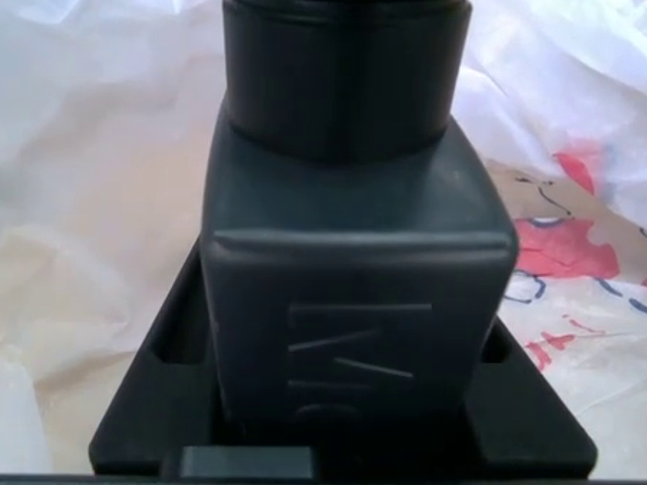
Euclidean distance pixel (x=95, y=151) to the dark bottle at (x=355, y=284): 13.7cm
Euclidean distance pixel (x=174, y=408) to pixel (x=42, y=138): 11.2cm
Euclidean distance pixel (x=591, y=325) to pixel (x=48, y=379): 18.4cm
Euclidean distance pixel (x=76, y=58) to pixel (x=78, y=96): 1.3cm
